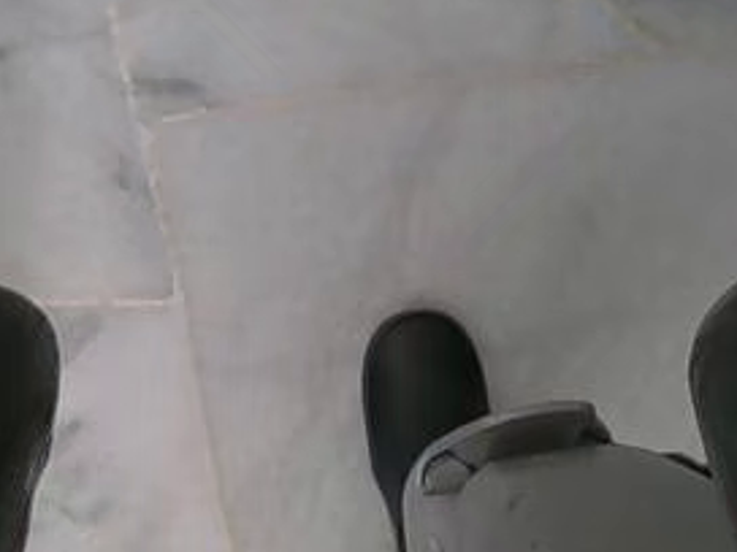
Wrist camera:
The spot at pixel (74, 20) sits 612 mm from the camera.
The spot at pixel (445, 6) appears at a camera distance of 617 mm.
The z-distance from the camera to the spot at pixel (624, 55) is 622 mm.
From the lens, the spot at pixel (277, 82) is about 616 mm away.
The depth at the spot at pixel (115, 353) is 624 mm.
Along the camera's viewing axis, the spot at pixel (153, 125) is 617 mm out.
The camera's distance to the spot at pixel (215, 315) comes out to 623 mm.
